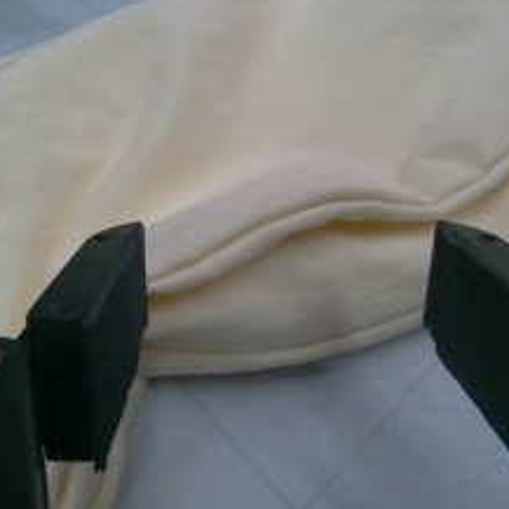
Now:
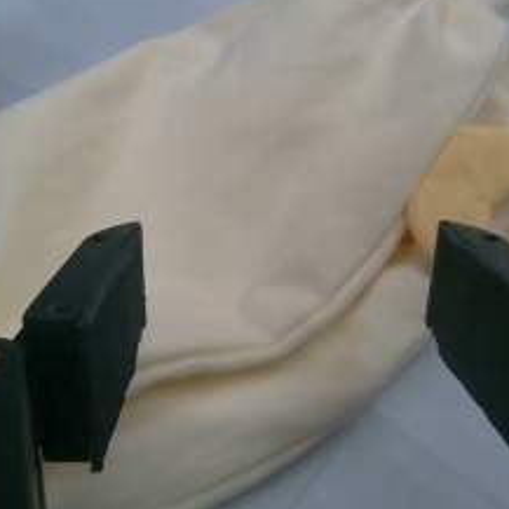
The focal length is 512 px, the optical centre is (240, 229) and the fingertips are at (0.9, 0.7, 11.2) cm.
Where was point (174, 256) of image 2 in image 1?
[333, 128]
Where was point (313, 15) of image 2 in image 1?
out of view
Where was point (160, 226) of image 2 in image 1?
[314, 105]
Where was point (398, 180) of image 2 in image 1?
out of view
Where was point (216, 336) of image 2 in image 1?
[385, 190]
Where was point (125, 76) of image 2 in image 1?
out of view
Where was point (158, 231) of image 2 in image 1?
[312, 109]
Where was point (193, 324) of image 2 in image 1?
[355, 182]
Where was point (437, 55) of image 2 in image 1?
out of view
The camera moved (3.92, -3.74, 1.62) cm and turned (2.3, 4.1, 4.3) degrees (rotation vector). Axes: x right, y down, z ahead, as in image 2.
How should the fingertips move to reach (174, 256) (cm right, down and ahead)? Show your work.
Same point in image 1: (333, 128)
Lens distortion: small
With the camera's turn undone = (333, 128) rotated by (-2.3, -4.1, -4.3) degrees = (288, 145)
Parallax in x = 288 - 174 = 114 px
Pixels from centre = 288 - 240 = 48 px
Depth = (focal length * move right - pixels from centre * move ahead) / parallax = (512 * 3.92 - 48 * 1.62) / 114 = (2007.04 - 77.76) / 114 = 1929.28 / 114 = 16.9 cm
Right of the camera = (x - centre x) * depth / focal length = (174 - 240) * 16.9 / 512 = -2.2 cm
Down from the camera = (y - centre y) * depth / focal length = (256 - 229) * 16.9 / 512 = 0.9 cm
From the fingertips = (right, down, depth) - fingertips = (-2.2, 0.9, 16.9) - (0.9, 0.7, 11.2) = (-3.1, 0.2, 5.7) cm
Between the fingers? no
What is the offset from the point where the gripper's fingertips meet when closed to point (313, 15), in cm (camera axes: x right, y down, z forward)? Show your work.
Same point in image 1: out of view, so can't triangulate
Estimated depth: about 18.4 cm
Right of the camera = (x - centre x) * depth / focal length = (313 - 240) * 18.4 / 512 = 2.6 cm
Down from the camera = (y - centre y) * depth / focal length = (15 - 229) * 18.4 / 512 = -7.7 cm
From the fingertips = (right, down, depth) - fingertips = (2.6, -7.7, 18.4) - (0.9, 0.7, 11.2) = (1.7, -8.4, 7.2) cm
Between the fingers? no
